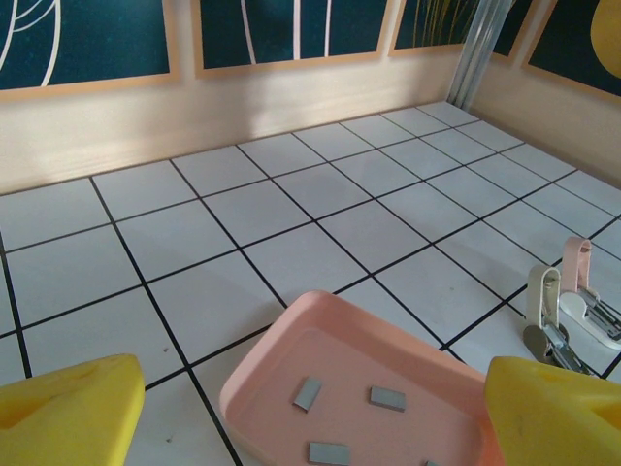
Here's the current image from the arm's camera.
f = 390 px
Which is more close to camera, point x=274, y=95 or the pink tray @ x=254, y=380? The pink tray @ x=254, y=380.
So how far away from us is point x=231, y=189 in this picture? 19.1 inches.
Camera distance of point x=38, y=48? 14.7 inches.
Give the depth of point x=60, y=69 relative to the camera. 15.5 inches.
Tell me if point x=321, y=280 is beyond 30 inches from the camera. No.
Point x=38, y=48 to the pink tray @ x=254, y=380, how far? 14.9 inches.
